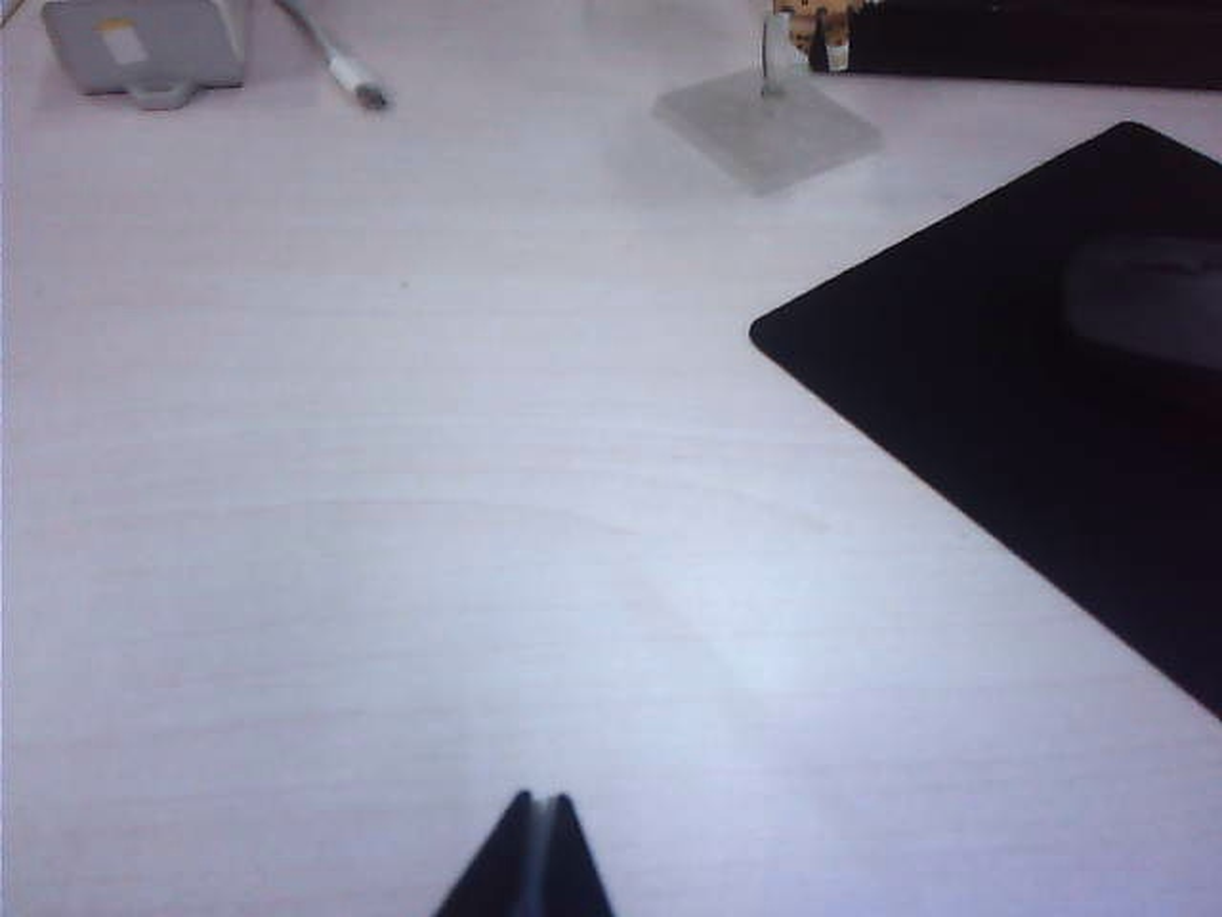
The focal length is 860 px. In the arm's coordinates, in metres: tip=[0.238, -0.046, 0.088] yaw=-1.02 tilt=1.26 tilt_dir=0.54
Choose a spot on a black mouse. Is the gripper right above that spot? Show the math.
Black mouse: at (1144, 306)
Spot straight below the gripper: below the image
Gap right in the image ≈ 0.148 m
Gap up in the image ≈ 0.155 m
Image right, in the arm's axes = (cos(yaw), sin(yaw)) = (cos(-1.02), sin(-1.02)) = (0.523, -0.852)
Image up, in the arm's axes = (-sin(yaw), cos(yaw)) = (0.852, 0.523)
Move = gap right × image right + gap up × image up = 0.148 × (0.523, -0.852) + 0.155 × (0.852, 0.523) = (0.209, -0.045) m
Goal = tip + move = (0.238, -0.046) + (0.209, -0.045) = (0.447, -0.091) m
Length of the move = √(0.209² + (-0.045)²) = 0.214 m
Lined up (within 0.02 m)? 0.214 ≥ 0.02, so no
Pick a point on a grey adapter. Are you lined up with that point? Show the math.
Grey adapter: at (146, 42)
Spot straight below the gripper: below the image
Gap right in the image ≈ -0.156 m
Gap up in the image ≈ 0.262 m
Image right, in the arm's axes = (cos(yaw), sin(yaw)) = (cos(-1.02), sin(-1.02)) = (0.523, -0.852)
Image up, in the arm's axes = (-sin(yaw), cos(yaw)) = (0.852, 0.523)
Move = gap right × image right + gap up × image up = -0.156 × (0.523, -0.852) + 0.262 × (0.852, 0.523) = (0.142, 0.270) m
Goal = tip + move = (0.238, -0.046) + (0.142, 0.270) = (0.380, 0.224) m
Length of the move = √(0.142² + 0.270²) = 0.305 m
Lined up (within 0.02 m)? 0.305 ≥ 0.02, so no
